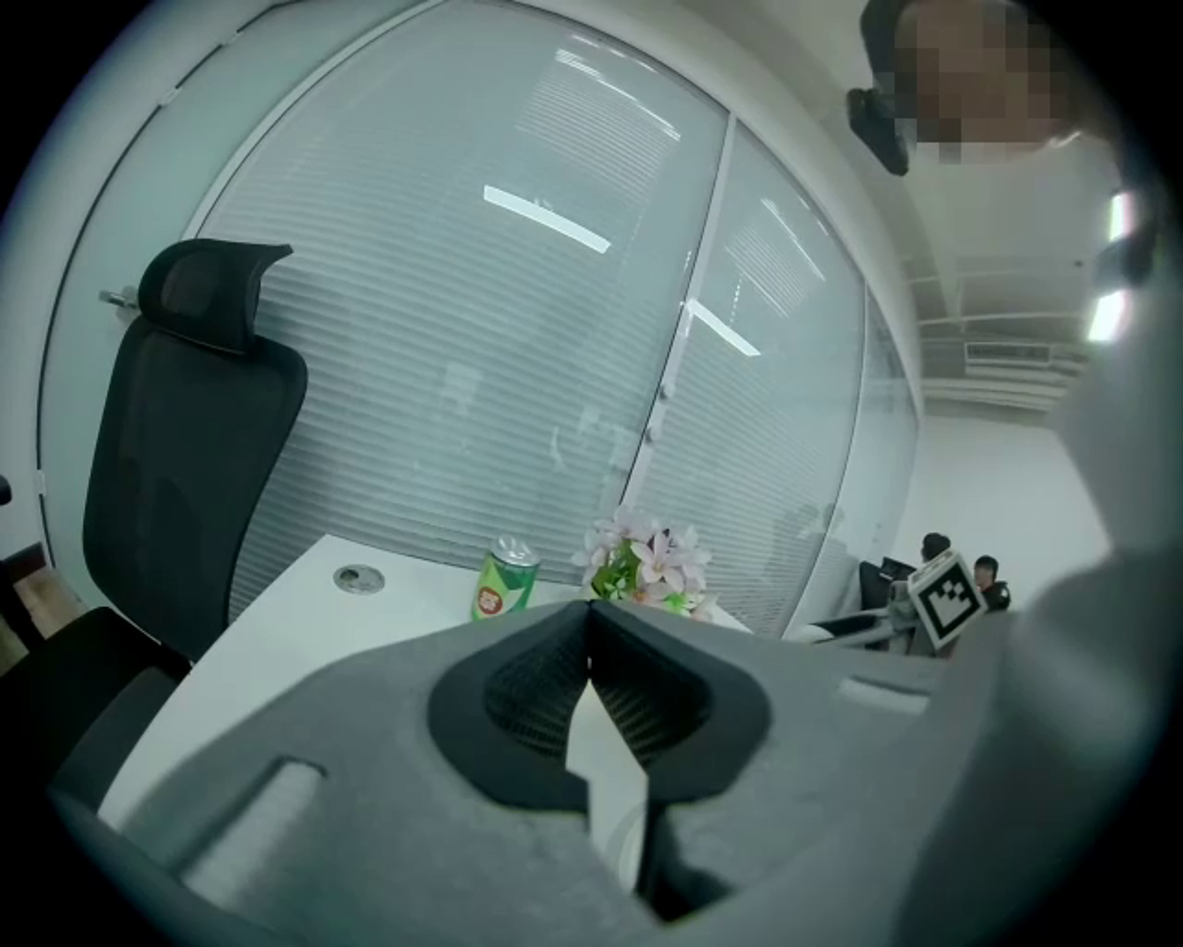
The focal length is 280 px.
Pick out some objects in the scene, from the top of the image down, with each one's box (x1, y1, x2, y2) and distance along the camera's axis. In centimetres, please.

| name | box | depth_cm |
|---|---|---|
| pink flower bouquet | [571, 507, 715, 621] | 31.5 |
| green soda can | [471, 535, 540, 620] | 28.9 |

